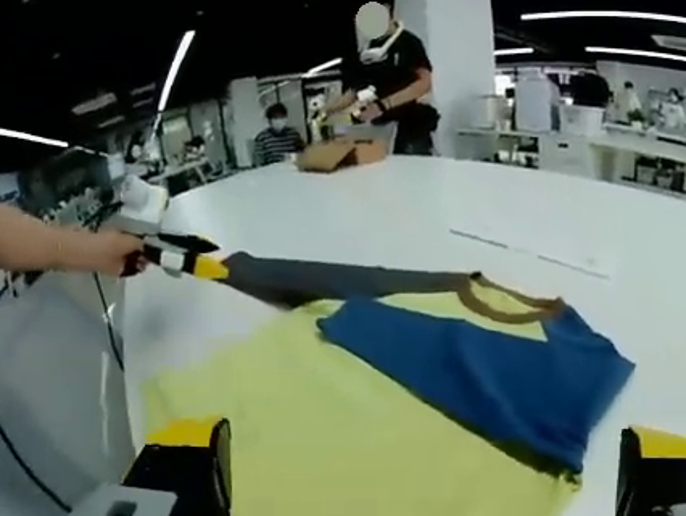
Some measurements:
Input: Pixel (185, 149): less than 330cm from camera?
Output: no
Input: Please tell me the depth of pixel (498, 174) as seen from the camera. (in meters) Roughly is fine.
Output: about 0.90m
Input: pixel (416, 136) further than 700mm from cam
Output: yes
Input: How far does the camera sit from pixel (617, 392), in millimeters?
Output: about 198mm
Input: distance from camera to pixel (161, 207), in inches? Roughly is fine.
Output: about 17in
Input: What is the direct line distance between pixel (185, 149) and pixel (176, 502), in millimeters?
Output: about 5933mm
